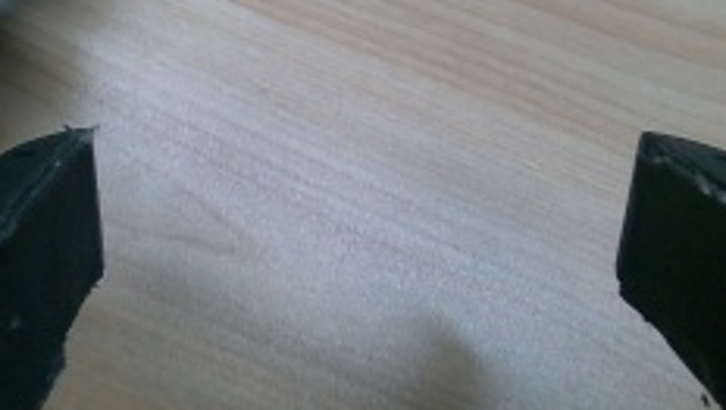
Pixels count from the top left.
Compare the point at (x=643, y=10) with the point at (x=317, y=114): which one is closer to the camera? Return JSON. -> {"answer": "point at (x=317, y=114)"}
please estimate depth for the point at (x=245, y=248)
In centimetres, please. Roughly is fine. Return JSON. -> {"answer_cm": 12}
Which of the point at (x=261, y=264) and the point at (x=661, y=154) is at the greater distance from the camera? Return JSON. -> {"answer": "point at (x=261, y=264)"}
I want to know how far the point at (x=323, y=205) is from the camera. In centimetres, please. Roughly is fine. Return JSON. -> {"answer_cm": 12}
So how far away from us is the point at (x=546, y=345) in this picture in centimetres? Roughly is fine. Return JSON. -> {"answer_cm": 13}
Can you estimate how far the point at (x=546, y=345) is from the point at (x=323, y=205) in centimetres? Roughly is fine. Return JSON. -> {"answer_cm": 5}
